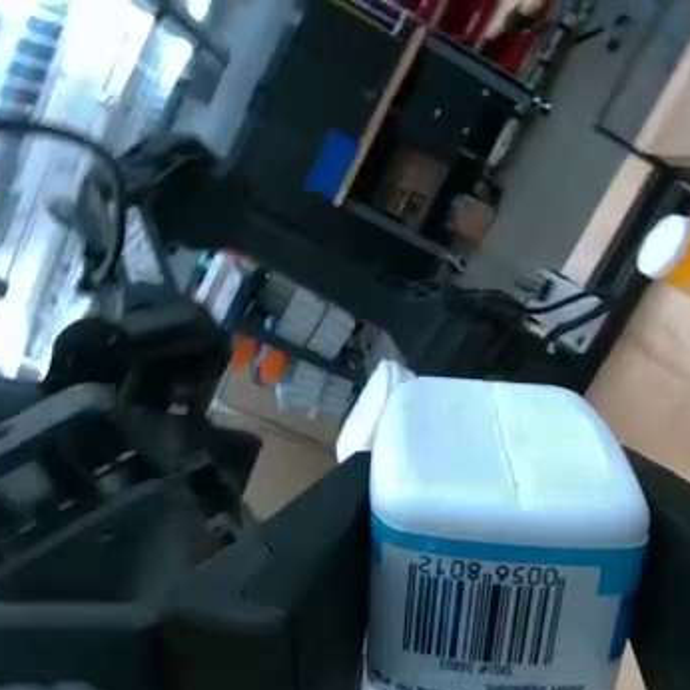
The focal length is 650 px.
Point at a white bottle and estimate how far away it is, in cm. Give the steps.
Pixel: (503, 549)
Opposite edges: (372, 546), (643, 558)
Size in the image = √((643 - 372)² + (558 - 546)²) = 271 px
Actual size ≈ 3.3 cm
Distance from the camera = focal length · actual size / size in the image = 650 · 3.3 / 271 = 7.9 cm
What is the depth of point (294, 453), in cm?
371.3
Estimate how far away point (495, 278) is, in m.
3.543
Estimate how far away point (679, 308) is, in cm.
49.6
